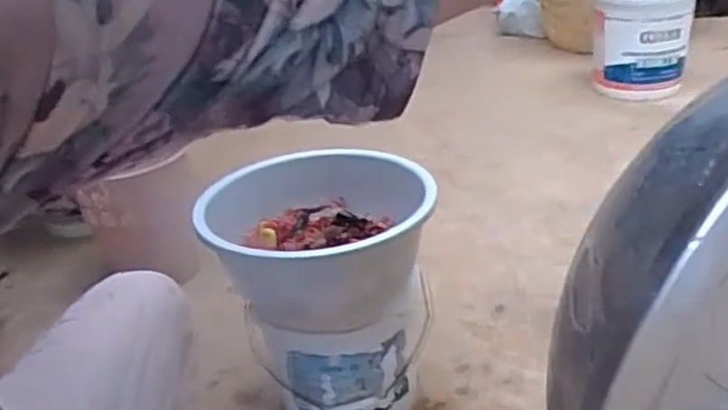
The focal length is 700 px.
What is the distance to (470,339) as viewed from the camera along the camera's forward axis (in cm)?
121.9

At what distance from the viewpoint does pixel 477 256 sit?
147.2 cm

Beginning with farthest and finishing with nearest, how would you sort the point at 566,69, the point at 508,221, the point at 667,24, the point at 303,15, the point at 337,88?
the point at 566,69, the point at 667,24, the point at 508,221, the point at 337,88, the point at 303,15

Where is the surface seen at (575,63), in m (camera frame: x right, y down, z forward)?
(0.743, -0.496, 2.473)

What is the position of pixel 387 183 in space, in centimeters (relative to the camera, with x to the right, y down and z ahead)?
(3.6, -3.2, 105.7)

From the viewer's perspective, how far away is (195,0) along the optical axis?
0.192 m

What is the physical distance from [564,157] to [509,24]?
1.138 m

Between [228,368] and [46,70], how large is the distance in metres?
1.134

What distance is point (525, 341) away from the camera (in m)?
1.201

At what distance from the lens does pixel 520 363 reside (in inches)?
45.63

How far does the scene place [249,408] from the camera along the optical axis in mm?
1141

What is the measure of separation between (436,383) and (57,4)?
1.021 metres

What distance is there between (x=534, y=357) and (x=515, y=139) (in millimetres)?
997

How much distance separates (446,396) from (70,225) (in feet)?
3.432

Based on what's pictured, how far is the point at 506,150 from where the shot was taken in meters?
1.979

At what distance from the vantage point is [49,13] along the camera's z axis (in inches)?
7.13

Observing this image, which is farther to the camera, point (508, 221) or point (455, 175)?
point (455, 175)

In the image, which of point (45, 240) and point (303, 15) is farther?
point (45, 240)

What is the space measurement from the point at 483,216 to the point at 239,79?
4.736 feet

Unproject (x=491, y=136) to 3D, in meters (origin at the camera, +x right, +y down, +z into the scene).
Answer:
(0.373, -0.199, 2.054)

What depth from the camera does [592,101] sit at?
217.6cm

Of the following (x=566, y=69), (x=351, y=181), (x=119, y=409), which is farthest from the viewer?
(x=566, y=69)
